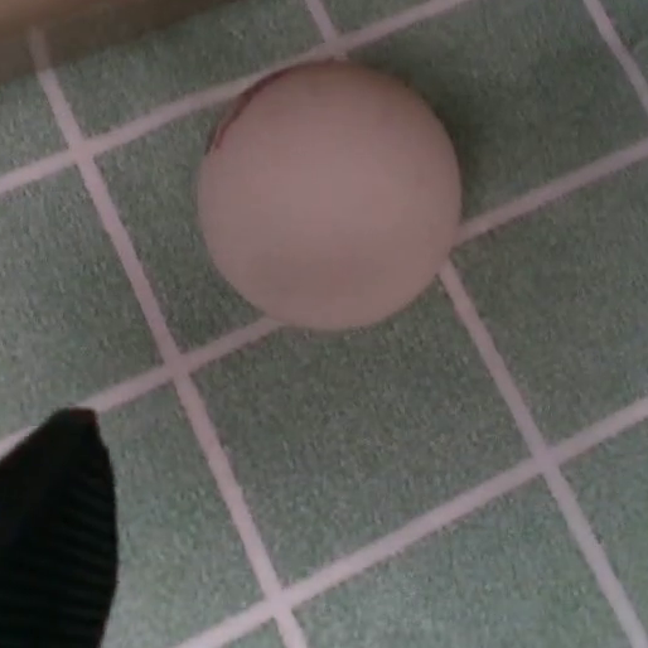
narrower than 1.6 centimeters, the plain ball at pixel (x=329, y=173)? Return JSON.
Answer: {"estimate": false}
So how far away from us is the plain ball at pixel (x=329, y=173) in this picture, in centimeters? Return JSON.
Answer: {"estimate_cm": 15.7}
